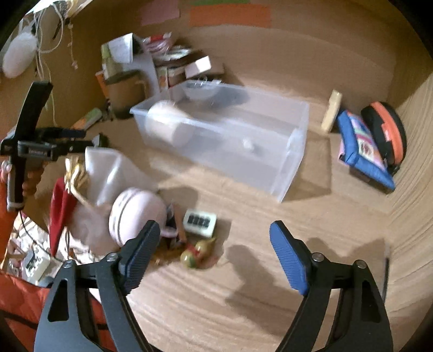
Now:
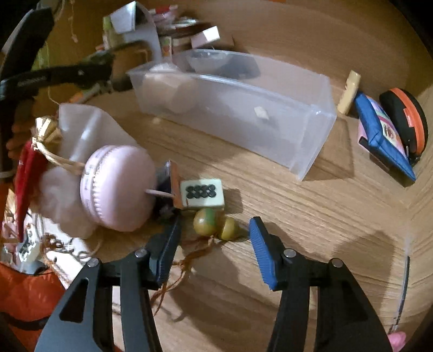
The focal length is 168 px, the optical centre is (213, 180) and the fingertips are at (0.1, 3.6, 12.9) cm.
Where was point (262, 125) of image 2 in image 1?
[248, 155]
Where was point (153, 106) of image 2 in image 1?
[155, 140]
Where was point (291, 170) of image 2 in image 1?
[271, 195]
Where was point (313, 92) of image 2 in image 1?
[293, 121]
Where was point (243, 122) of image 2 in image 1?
[231, 153]
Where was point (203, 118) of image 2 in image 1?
[197, 150]
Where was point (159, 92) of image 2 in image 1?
[160, 130]
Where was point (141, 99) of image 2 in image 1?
[144, 134]
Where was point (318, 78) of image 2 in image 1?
[298, 107]
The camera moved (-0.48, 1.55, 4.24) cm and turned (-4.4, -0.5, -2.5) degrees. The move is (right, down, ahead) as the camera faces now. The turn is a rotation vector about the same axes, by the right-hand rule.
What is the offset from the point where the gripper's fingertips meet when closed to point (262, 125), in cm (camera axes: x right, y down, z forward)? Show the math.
Same point in image 1: (248, 155)
Lens distortion: too large to triangulate
Depth ≈ 14.1 cm
Right of the camera ≈ 4.4 cm
Down from the camera ≈ -5.0 cm
From the fingertips = (right, down, depth) - fingertips = (4.4, -5.0, 14.1) - (0.1, 3.6, 12.9) = (4.3, -8.6, 1.2) cm
Between the fingers? no
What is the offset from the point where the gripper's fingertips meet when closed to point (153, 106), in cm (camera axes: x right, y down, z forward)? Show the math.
Same point in image 1: (155, 140)
Lens distortion: too large to triangulate
Depth ≈ 20.9 cm
Right of the camera ≈ -8.5 cm
Down from the camera ≈ -10.5 cm
From the fingertips = (right, down, depth) - fingertips = (-8.5, -10.5, 20.9) - (0.1, 3.6, 12.9) = (-8.6, -14.1, 8.0) cm
Between the fingers? no
